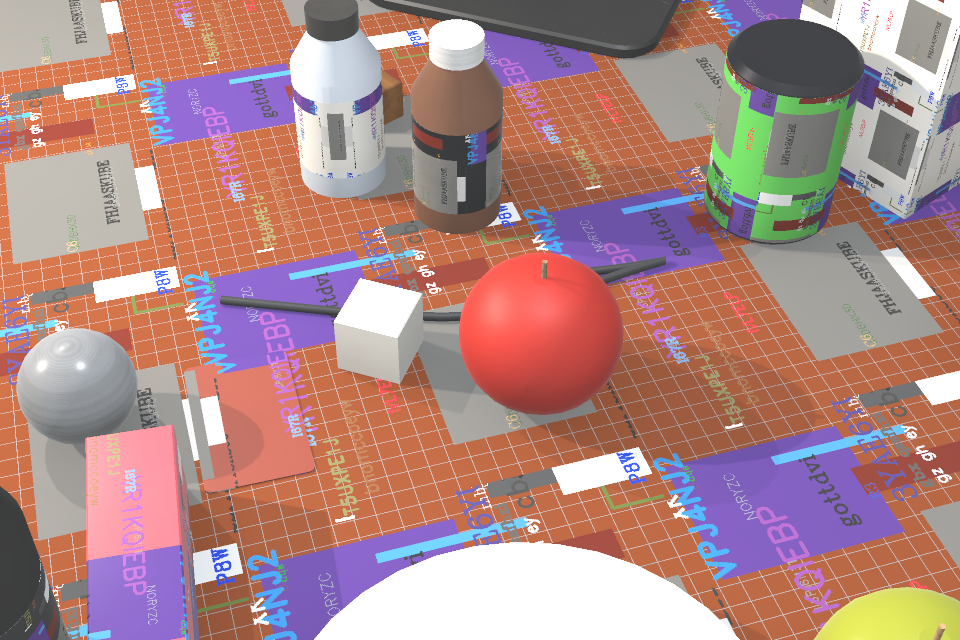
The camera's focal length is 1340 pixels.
Question: what is the distance from camera to the can near (781, 129) minus the distance to point (335, 622)
In centimetres, please.
Answer: 15.4 cm

Question: When you look at this photo, can you tell me which of the two, the bottle near (338, 102) or point (484, 465), is positioned farther away from the camera that took it?
Answer: The bottle near (338, 102)

Question: The cube near (379, 330) is how far from the camera, in centimetres?
Answer: 67.7 cm

Question: Point (434, 56): more than 40 cm from the lens or not? Reply YES or NO.
Answer: YES

Question: What depth does the camera see point (429, 438) at, in centimetres?
Answer: 67.2 cm

Question: In three-dimensional space, how far apart are the can near (781, 129) and the bottle near (338, 102), in centimetres?
Answer: 24.6 cm

